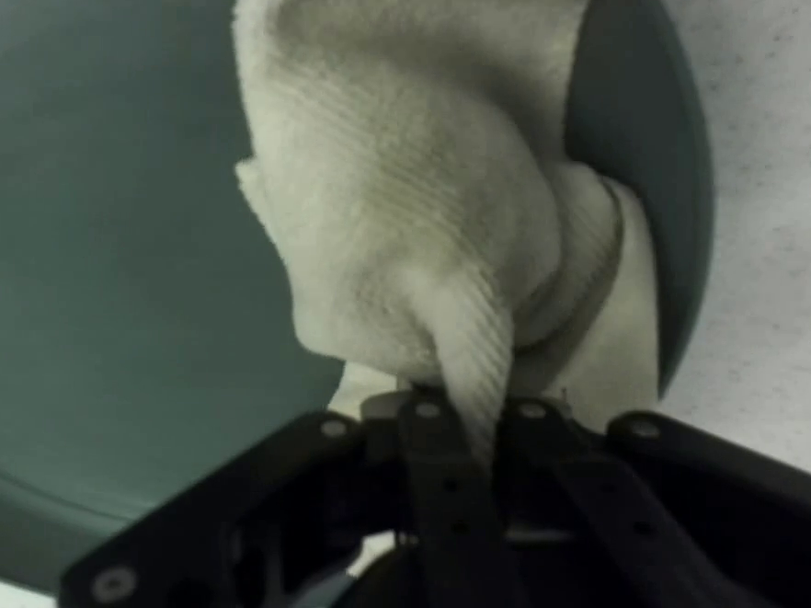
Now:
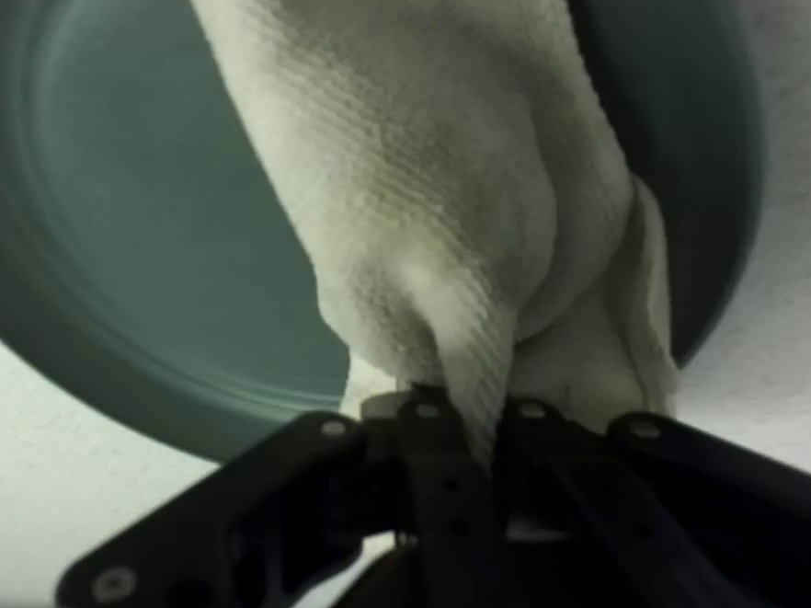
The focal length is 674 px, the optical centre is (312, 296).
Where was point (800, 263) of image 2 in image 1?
hidden
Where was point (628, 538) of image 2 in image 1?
on the gripper
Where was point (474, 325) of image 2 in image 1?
moved
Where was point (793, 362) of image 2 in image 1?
hidden
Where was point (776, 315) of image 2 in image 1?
hidden
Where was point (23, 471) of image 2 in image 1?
out of view
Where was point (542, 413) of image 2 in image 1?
on the gripper
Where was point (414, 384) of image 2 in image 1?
on the gripper
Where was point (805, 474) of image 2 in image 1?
on the gripper
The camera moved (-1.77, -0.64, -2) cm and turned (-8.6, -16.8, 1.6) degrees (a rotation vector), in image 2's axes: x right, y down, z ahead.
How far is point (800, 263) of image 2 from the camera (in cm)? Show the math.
In image 1: hidden, so can't triangulate
Depth ~ 20.5 cm
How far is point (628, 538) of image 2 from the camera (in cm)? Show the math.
In image 1: it moves with the camera, so can't triangulate
Depth ~ 8.7 cm
